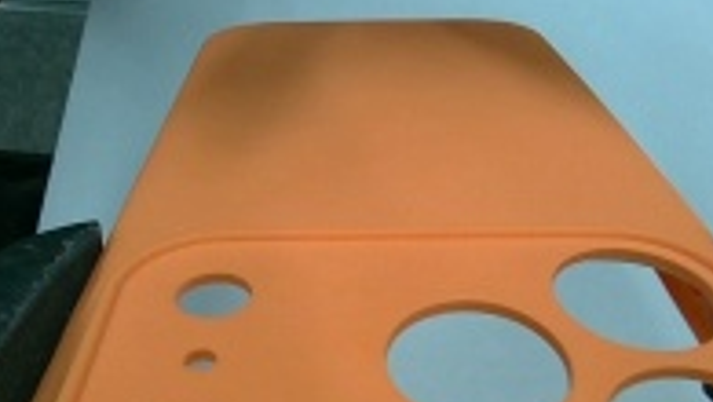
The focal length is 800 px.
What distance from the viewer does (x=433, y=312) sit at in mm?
78

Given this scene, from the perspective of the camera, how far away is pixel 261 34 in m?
0.17

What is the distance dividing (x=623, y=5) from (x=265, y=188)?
32.7 cm

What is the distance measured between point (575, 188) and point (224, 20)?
0.815 ft

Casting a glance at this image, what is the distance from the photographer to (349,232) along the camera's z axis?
0.290 feet

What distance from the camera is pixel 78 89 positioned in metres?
0.28

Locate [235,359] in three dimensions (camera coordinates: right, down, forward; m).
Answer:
(-0.011, 0.014, 0.071)

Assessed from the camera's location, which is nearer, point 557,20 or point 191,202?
point 191,202

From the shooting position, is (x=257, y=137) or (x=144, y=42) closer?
(x=257, y=137)

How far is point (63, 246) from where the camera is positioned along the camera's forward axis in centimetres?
8.2

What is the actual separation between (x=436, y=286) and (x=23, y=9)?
137.5 centimetres

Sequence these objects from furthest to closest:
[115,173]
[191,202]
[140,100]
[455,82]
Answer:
[140,100], [115,173], [455,82], [191,202]

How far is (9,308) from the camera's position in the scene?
2.75 inches

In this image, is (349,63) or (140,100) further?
(140,100)

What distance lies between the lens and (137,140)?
0.27m

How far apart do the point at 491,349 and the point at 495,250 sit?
0.15 metres

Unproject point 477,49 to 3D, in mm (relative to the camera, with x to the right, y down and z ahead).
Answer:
(24, -30, 158)

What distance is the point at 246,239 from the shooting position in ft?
0.28

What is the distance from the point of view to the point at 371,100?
128 millimetres

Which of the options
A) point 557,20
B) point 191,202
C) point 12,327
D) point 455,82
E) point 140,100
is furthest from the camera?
point 557,20

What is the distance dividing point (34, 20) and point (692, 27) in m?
1.15

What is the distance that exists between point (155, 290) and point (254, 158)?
0.03 m

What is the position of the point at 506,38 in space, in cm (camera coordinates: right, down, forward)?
(3.1, -3.3, 16.5)
